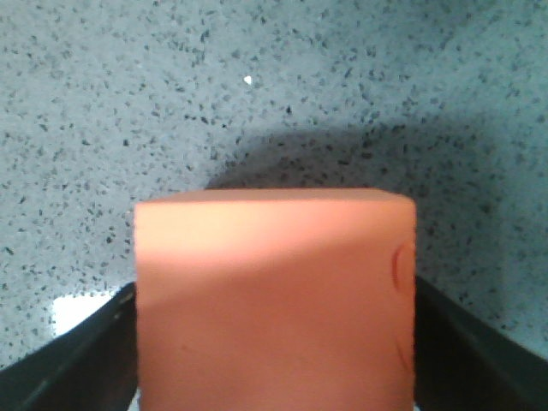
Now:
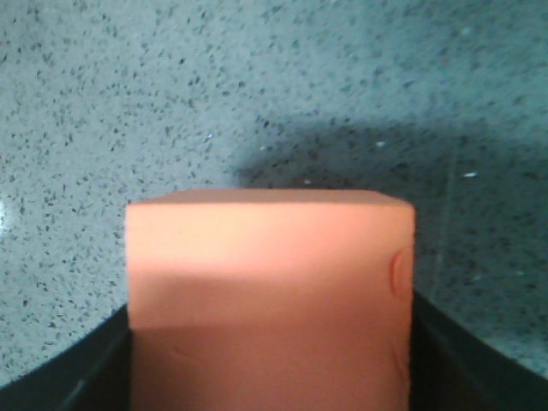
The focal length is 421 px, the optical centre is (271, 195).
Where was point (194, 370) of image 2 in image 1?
on the gripper
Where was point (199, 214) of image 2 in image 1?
moved
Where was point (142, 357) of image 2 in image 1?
on the gripper
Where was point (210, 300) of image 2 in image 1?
moved
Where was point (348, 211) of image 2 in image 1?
moved
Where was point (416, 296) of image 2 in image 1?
on the gripper
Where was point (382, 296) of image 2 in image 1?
moved
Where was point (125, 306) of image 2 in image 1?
on the gripper
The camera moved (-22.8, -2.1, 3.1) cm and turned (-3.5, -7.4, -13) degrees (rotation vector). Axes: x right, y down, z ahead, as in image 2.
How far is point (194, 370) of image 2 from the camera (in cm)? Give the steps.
Match in image 1: it moves with the camera, so can't triangulate
Estimated depth: about 7.4 cm
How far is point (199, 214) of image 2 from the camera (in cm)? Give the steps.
Match in image 1: it moved, so can't triangulate
Estimated depth: about 8.9 cm
